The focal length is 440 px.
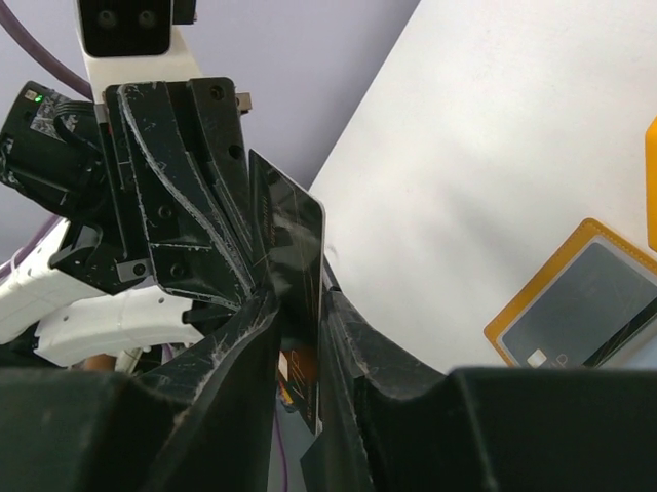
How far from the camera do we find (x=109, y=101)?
203 mm

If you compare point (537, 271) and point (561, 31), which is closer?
point (537, 271)

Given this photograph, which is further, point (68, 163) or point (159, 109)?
point (68, 163)

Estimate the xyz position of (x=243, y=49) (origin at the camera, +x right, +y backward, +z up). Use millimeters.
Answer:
(-116, -596, 269)

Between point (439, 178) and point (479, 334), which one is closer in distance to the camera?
point (479, 334)

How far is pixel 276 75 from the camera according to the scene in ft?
2.048

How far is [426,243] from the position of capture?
1.341 feet

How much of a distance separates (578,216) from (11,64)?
0.637 m

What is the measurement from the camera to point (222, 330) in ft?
0.340

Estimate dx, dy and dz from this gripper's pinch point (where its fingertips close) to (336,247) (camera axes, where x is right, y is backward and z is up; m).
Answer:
(0.019, -0.398, 0.016)

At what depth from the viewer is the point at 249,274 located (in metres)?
0.170

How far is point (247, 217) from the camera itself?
18.9 cm

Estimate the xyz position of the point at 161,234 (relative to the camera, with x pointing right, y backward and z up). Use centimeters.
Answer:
(-8.3, -21.5, 0.6)

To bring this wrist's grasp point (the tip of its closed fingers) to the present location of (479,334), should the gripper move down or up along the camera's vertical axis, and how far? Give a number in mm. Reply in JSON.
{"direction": "down", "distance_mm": 47}

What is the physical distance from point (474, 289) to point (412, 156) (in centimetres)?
18.3

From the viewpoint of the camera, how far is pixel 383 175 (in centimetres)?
50.8

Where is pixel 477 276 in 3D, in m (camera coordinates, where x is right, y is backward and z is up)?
(0.114, -0.346, -0.023)

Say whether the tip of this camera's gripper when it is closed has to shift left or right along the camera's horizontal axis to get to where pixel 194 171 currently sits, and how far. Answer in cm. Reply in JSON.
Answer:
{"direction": "left", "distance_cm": 5.1}

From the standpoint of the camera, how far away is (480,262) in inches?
13.69

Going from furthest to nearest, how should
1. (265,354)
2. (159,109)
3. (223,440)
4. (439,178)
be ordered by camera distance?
(439,178) → (159,109) → (265,354) → (223,440)

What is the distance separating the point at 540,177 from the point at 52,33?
573mm

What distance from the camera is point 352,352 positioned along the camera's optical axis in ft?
0.295

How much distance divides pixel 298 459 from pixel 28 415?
0.475m

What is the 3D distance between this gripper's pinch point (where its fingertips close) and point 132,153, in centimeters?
11.9

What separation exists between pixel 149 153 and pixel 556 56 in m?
0.320

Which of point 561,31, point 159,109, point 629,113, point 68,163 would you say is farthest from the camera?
point 561,31

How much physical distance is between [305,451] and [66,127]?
0.372 m
